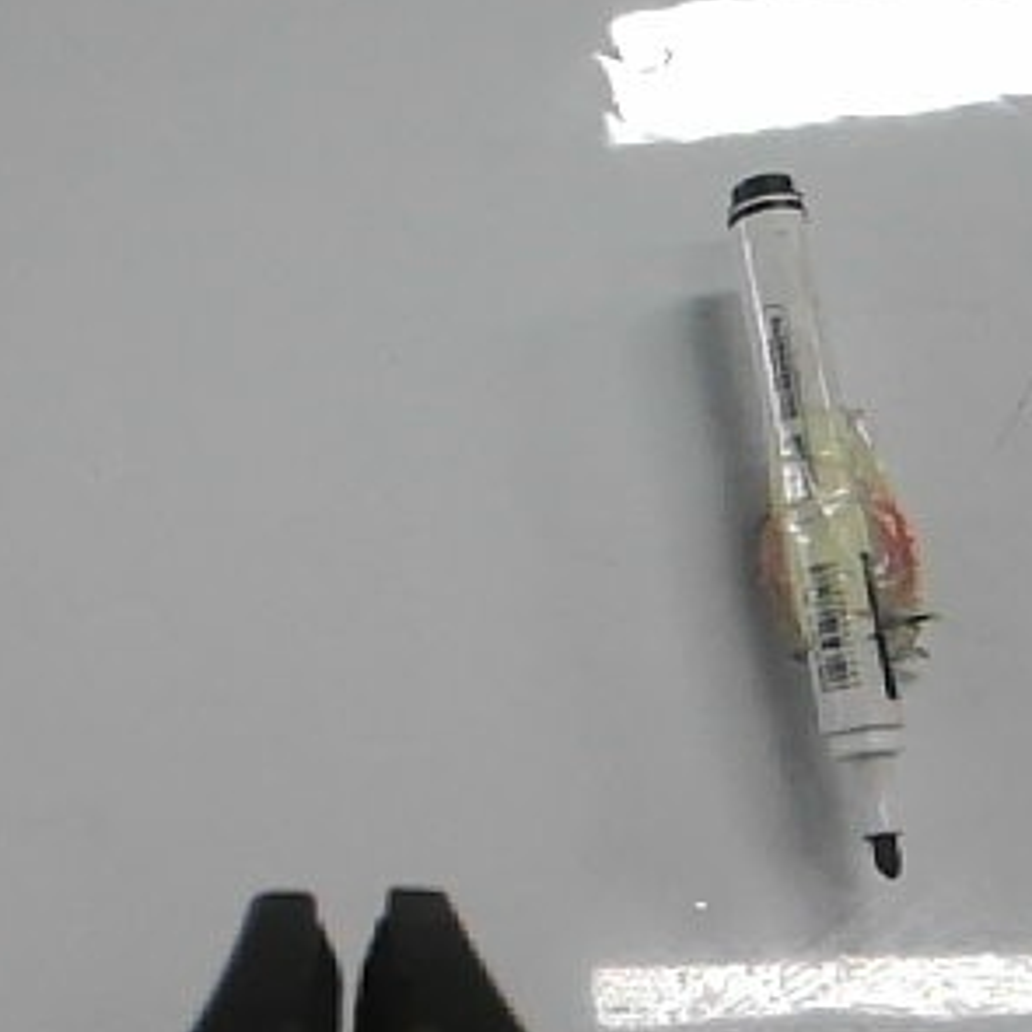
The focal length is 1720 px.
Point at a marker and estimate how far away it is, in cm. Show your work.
Location: (841, 561)
Endpoints: (765, 545), (895, 503)
Size in pixels = sqrt((895 - 765)^2 + (545 - 503)^2) = 137 px
Actual size: about 2.6 cm
Depth = focal length * actual size / size in pixels = 1720 * 2.6 / 137 = 32.6 cm
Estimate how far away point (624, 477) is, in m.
0.352
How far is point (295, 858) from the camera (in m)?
0.330
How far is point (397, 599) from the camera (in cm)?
34.7
